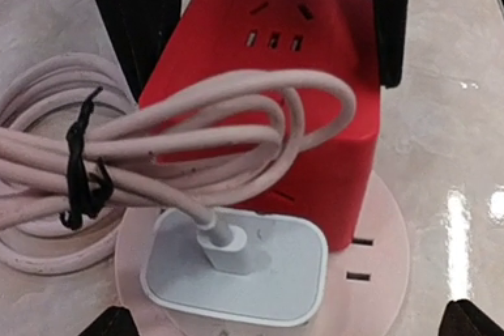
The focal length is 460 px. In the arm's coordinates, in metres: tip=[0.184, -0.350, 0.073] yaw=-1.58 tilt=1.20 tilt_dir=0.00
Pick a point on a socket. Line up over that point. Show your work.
Socket: at (320, 191)
Where the gripper would land: (287, 330)
Offset right in the picture ≈ 0.009 m
Offset up in the picture ≈ 0.035 m
Picture right, in the arm's axes = (cos(yaw), sin(yaw)) = (cos(-1.58), sin(-1.58)) = (-0.009, -1.000)
Picture up, in the arm's axes = (-sin(yaw), cos(yaw)) = (1.000, -0.009)
Move = offset right × picture right + offset up × picture up = 0.009 × (-0.009, -1.000) + 0.035 × (1.000, -0.009) = (0.035, -0.009) m
Target = tip + move = (0.184, -0.350) + (0.035, -0.009) = (0.219, -0.359) m
Distance to move = √(0.035² + (-0.009)²) = 0.036 m
Lined up before the move (within 0.02 m)? 0.036 ≥ 0.02, so no
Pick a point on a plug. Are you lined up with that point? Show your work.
Plug: at (238, 267)
Where the gripper would land: (287, 330)
Offset right in the picture ≈ -0.011 m
Offset up in the picture ≈ 0.014 m
Picture right, in the arm's axes = (cos(yaw), sin(yaw)) = (cos(-1.58), sin(-1.58)) = (-0.009, -1.000)
Picture up, in the arm's axes = (-sin(yaw), cos(yaw)) = (1.000, -0.009)
Move = offset right × picture right + offset up × picture up = -0.011 × (-0.009, -1.000) + 0.014 × (1.000, -0.009) = (0.014, 0.011) m
Target = tip + move = (0.184, -0.350) + (0.014, 0.011) = (0.198, -0.339) m
Distance to move = √(0.014² + 0.011²) = 0.018 m
Lined up (within 0.02 m)? 0.018 < 0.02, so yes
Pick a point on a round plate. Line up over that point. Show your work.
Round plate: at (379, 270)
Where the gripper would land: (287, 330)
Offset right in the picture ≈ 0.030 m
Offset up in the picture ≈ 0.029 m
Picture right, in the arm's axes = (cos(yaw), sin(yaw)) = (cos(-1.58), sin(-1.58)) = (-0.009, -1.000)
Picture up, in the arm's axes = (-sin(yaw), cos(yaw)) = (1.000, -0.009)
Move = offset right × picture right + offset up × picture up = 0.030 × (-0.009, -1.000) + 0.029 × (1.000, -0.009) = (0.029, -0.030) m
Target = tip + move = (0.184, -0.350) + (0.029, -0.030) = (0.213, -0.380) m
Distance to move = √(0.029² + (-0.030)²) = 0.042 m
Lined up before the move (within 0.02 m)? 0.042 ≥ 0.02, so no
